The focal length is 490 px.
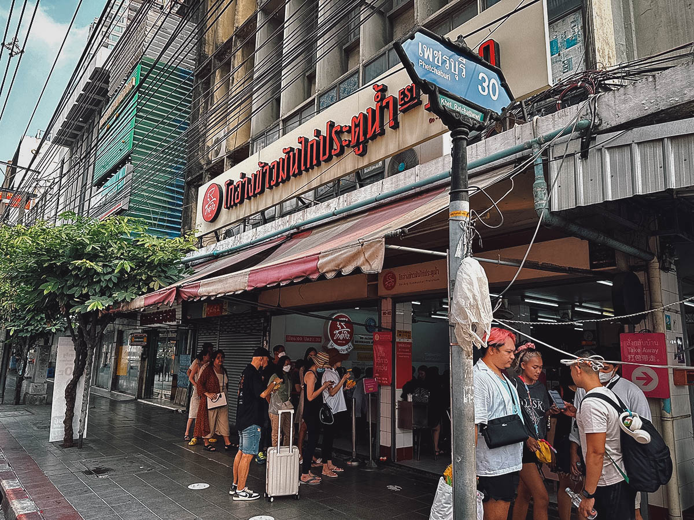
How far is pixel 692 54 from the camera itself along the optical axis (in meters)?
4.42

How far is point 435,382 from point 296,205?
5.59 m

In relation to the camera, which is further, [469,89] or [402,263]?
[402,263]

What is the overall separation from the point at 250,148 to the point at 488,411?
41.3 feet

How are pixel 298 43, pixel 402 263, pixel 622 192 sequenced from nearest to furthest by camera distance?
1. pixel 622 192
2. pixel 402 263
3. pixel 298 43

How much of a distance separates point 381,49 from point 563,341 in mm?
8733

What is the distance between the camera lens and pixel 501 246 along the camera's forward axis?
752 cm

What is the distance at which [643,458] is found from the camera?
373cm

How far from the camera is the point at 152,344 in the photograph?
19391mm

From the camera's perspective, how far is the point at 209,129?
15.5 metres

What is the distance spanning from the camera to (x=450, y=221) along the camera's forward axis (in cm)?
348

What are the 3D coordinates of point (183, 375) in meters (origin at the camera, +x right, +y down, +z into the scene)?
(-5.58, 3.94, 16.66)

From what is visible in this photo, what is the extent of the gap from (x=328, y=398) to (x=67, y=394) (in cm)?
588

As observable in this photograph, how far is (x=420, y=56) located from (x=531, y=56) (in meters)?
3.56

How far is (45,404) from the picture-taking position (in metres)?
16.9

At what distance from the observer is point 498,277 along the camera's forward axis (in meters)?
7.24

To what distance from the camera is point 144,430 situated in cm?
1198

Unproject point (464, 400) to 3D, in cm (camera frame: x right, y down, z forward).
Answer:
(78, 93, 323)

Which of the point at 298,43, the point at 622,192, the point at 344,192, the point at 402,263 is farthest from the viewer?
the point at 298,43

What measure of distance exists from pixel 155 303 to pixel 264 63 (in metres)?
8.44

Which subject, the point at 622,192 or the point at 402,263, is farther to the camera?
the point at 402,263

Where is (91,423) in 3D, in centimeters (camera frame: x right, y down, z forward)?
(-686, 438, 1307)

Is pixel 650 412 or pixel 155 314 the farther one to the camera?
pixel 155 314
